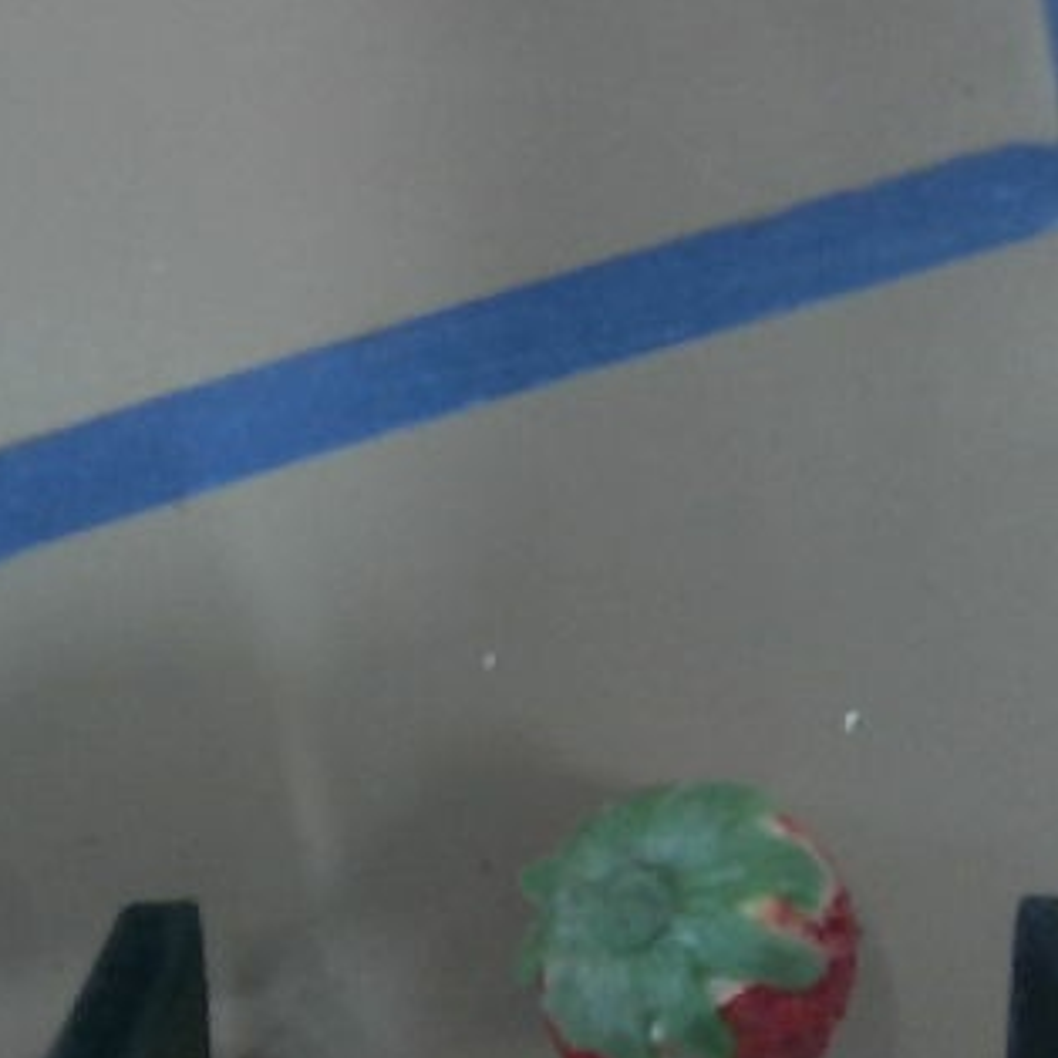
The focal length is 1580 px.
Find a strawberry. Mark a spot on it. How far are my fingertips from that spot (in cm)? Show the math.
Where the fingertips would meet: pixel (608, 967), depth ~ 15.9 cm
Strawberry: pixel (689, 958), depth ~ 14.1 cm
Ahead = object depth - fingertip depth = 14.1 - 15.9 = -1.8 cm
Right of the fingertips ~ 0.6 cm
Down from the fingertips ~ -0.5 cm
Distance = sqrt(ahead**2 + right**2 + down**2) = sqrt((-1.8)**2 + 0.6**2 + (-0.5)**2) = 2.0 cm
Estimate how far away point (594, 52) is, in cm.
14.9
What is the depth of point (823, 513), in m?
0.163
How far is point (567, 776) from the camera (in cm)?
16.4
